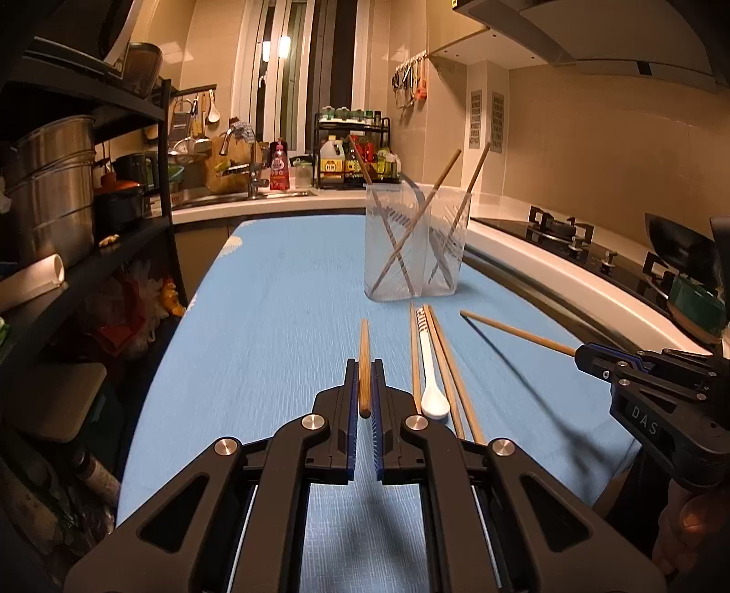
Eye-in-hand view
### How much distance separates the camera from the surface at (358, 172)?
approximately 1.346 m

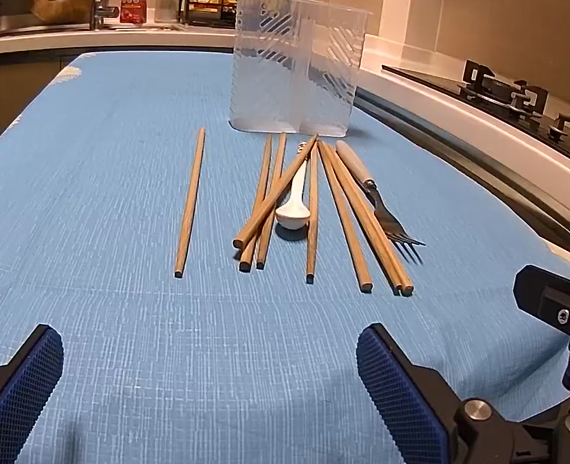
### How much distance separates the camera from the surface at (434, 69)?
approximately 1.231 m

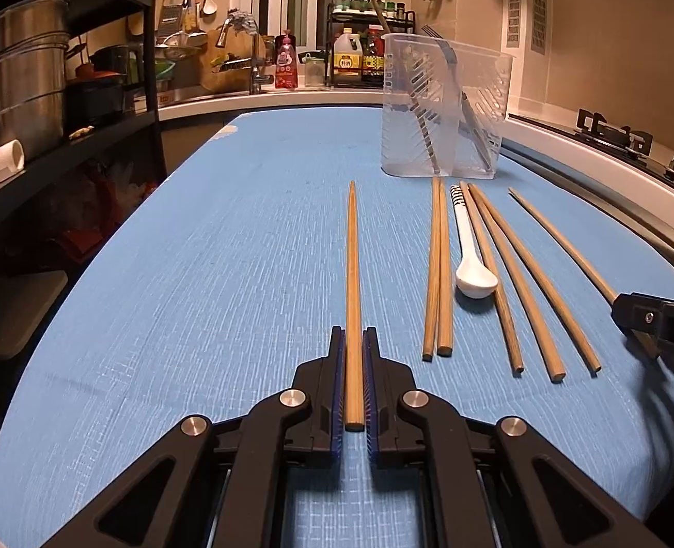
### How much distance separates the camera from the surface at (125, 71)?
approximately 0.705 m

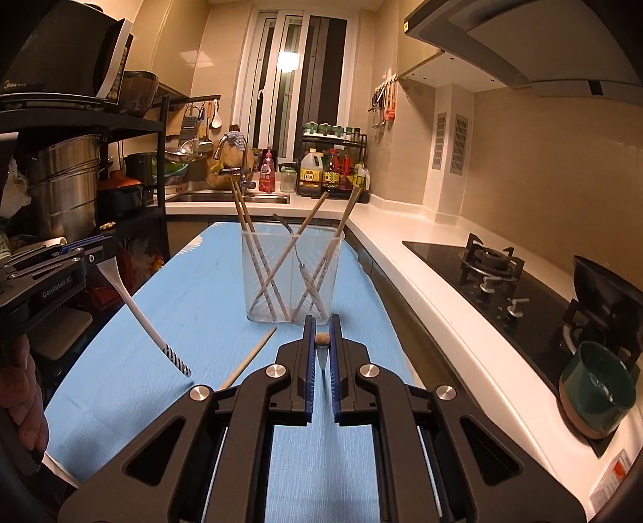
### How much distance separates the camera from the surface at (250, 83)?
approximately 1.326 m

